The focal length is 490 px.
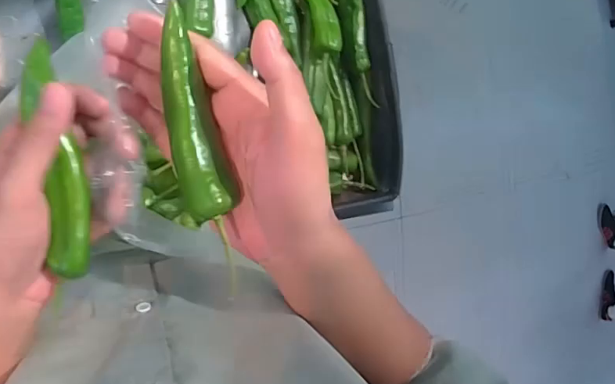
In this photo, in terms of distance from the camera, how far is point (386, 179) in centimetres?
61.9

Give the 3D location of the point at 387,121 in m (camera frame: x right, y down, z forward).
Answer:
(0.103, -0.087, 0.604)

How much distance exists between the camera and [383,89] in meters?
0.594

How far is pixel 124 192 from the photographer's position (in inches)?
10.24

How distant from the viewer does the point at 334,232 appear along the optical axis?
0.276 m

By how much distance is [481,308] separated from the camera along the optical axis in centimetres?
185.2

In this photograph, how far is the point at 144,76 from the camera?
270 millimetres

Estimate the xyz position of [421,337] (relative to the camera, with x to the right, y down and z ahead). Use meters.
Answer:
(0.100, 0.115, 0.379)

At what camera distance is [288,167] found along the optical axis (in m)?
0.235

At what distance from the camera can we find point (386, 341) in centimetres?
35.2

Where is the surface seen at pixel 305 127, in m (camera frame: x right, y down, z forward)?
(-0.001, -0.031, 0.234)

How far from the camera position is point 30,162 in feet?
0.668
